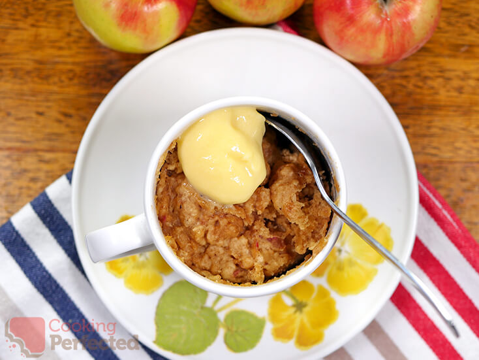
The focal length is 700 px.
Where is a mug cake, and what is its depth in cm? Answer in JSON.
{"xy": [239, 199], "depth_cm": 30.0}
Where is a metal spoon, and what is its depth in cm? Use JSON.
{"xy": [374, 244], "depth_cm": 29.0}
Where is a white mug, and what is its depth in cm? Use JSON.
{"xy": [150, 223], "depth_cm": 28.9}
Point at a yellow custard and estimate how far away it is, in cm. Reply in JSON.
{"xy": [224, 154], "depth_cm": 29.3}
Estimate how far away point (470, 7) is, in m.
0.364
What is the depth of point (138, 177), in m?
0.336
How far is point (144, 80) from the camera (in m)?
0.328
